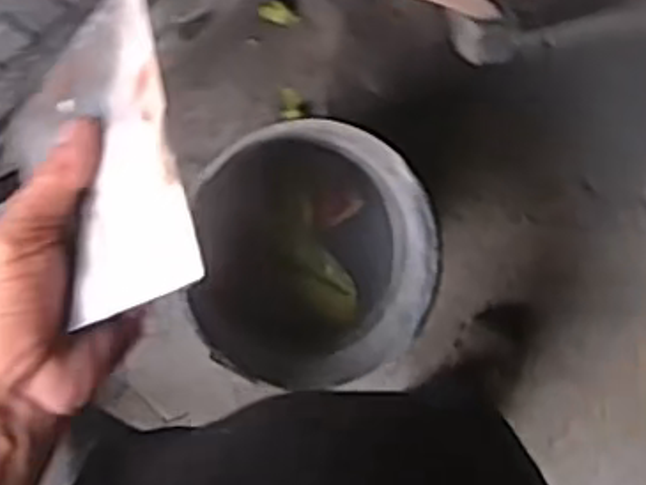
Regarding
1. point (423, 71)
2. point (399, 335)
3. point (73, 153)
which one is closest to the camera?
point (73, 153)

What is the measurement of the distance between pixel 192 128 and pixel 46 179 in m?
1.009

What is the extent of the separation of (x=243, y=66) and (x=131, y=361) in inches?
17.68

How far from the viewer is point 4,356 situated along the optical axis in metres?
0.414

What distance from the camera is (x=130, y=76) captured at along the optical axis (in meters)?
0.421

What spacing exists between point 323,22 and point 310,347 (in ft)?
1.494

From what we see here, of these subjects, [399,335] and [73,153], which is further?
[399,335]

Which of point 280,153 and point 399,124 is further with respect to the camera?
point 399,124

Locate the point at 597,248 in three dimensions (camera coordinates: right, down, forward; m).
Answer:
(0.383, 0.009, 1.385)

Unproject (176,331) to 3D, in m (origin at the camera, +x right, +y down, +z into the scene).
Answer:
(-0.209, 0.127, 1.416)

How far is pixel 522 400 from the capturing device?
146.5 cm

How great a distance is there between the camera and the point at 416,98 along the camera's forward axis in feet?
4.699

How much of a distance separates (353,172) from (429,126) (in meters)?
0.206

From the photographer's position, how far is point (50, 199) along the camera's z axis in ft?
1.371

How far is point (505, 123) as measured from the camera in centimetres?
140.4

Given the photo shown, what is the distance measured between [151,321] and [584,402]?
63.2 centimetres

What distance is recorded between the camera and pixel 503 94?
139.3cm

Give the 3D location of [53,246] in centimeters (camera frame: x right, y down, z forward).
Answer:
(-11.3, 0.2, 42.0)

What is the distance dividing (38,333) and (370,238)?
911 millimetres

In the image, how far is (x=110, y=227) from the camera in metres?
0.418

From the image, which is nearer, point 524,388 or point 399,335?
point 399,335

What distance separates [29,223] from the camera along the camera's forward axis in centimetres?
41.2

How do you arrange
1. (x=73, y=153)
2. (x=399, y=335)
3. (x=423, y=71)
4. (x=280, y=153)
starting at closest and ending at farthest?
(x=73, y=153), (x=399, y=335), (x=280, y=153), (x=423, y=71)
